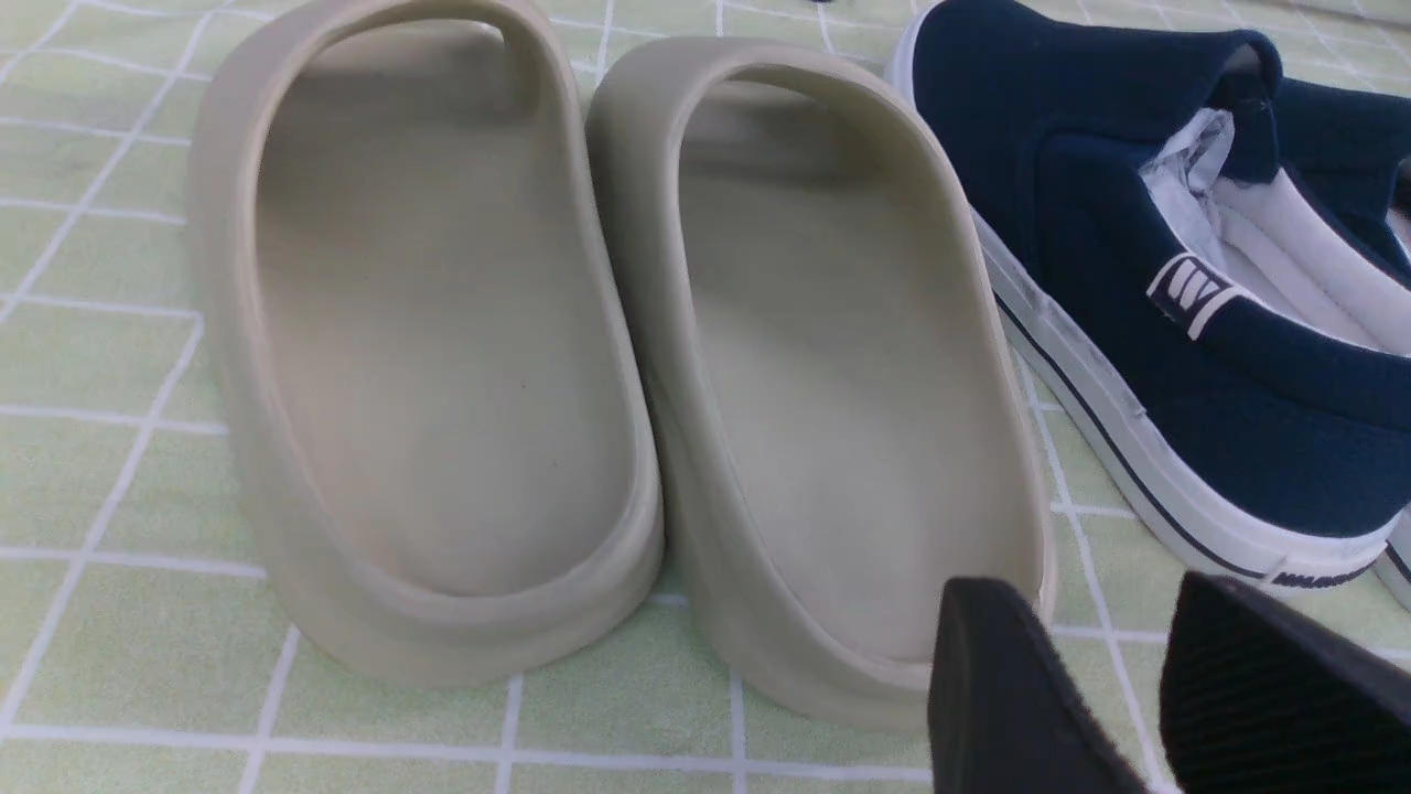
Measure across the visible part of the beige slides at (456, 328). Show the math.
Actual size ≈ 9.0 cm
Opposite edges: (220, 380), (617, 294)
Size in pixels = sqrt((617 - 220)^2 + (380 - 294)^2) = 406 px
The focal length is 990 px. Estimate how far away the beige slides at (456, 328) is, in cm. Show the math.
Distance from the camera = focal length * actual size / size in pixels = 990 * 9.0 / 406 = 21.9 cm
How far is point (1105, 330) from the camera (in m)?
0.278
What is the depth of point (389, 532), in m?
0.209
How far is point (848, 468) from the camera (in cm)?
24.4
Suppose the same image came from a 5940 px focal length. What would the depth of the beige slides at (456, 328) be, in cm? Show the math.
Distance from the camera = focal length * actual size / size in pixels = 5940 * 9.0 / 406 = 131.7 cm
